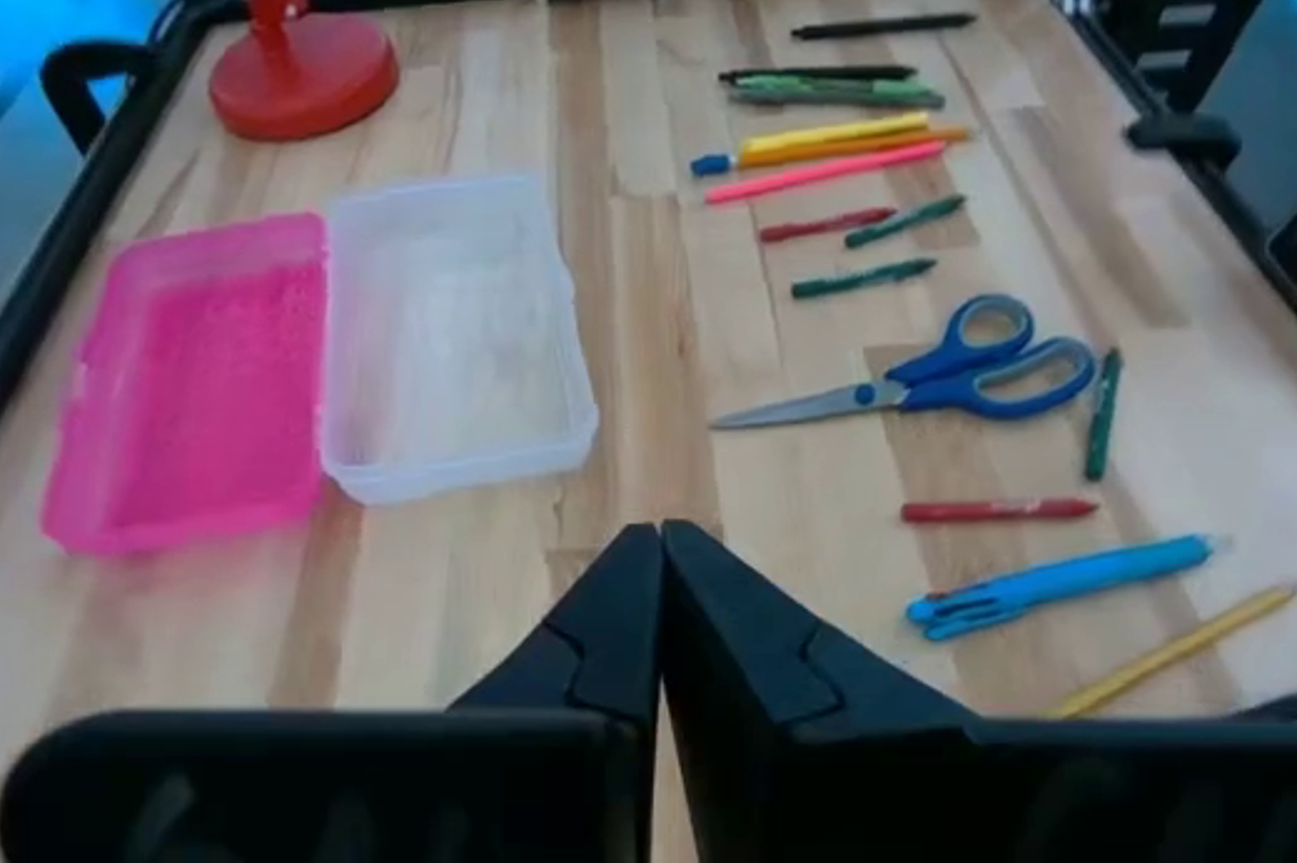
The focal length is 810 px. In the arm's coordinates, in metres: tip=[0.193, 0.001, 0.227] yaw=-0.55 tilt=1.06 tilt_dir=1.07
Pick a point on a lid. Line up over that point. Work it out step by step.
Lid: pixel (200, 377)
Where the gripper would land: below the image
Gap right in the image ≈ -0.252 m
Gap up in the image ≈ 0.261 m
Image right, in the arm's axes = (cos(yaw), sin(yaw)) = (cos(-0.55), sin(-0.55)) = (0.853, -0.523)
Image up, in the arm's axes = (-sin(yaw), cos(yaw)) = (0.523, 0.853)
Move = gap right * image right + gap up * image up = -0.252 * (0.853, -0.523) + 0.261 * (0.523, 0.853) = (-0.078, 0.354) m
New position = tip + move = (0.193, 0.001) + (-0.078, 0.354) = (0.115, 0.355) m
Distance to move = sqrt((-0.078)^2 + 0.354^2) = 0.362 m
Lined up already (within 0.02 m)? 0.362 >= 0.02, so no
